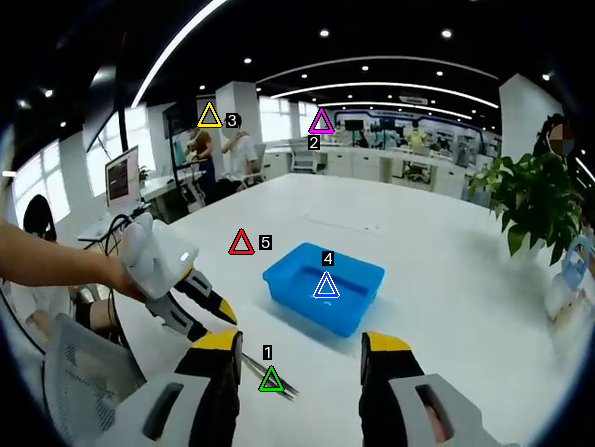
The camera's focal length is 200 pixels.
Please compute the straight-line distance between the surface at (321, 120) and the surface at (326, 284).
627.4 centimetres.
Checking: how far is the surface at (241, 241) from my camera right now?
50.8 centimetres.
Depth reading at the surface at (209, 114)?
344.9 centimetres.
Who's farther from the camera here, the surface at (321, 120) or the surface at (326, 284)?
The surface at (321, 120).
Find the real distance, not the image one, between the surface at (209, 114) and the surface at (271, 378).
479.0 centimetres.
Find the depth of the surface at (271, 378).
20.2 centimetres.
